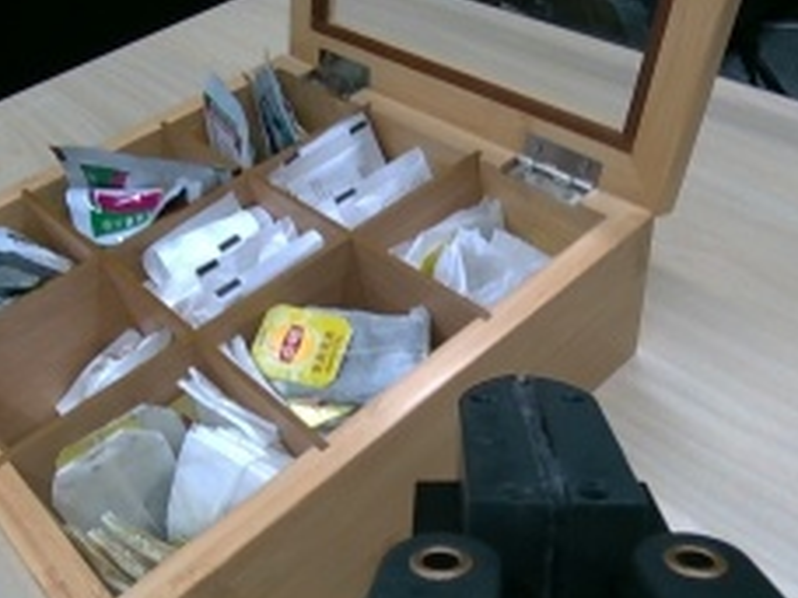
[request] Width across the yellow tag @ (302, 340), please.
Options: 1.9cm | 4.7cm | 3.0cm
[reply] 3.0cm
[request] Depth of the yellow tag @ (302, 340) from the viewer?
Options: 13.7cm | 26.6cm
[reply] 26.6cm
